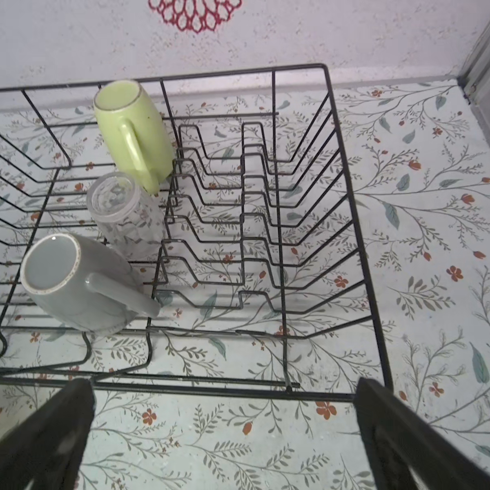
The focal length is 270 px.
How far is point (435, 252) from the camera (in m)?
0.330
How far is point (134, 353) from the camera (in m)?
0.318
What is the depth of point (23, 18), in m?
0.444
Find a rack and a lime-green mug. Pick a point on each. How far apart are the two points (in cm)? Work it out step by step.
Rack: at (257, 278), depth ~ 34.1 cm
Lime-green mug: at (128, 118), depth ~ 31.1 cm
Offset across the image ~ 22.8 cm
Depth offset = 34.1 - 31.1 = 3.0 cm
Total distance = sqrt(offset across the image**2 + depth offset**2) = sqrt(22.8**2 + 3.0**2) = 23.0 cm
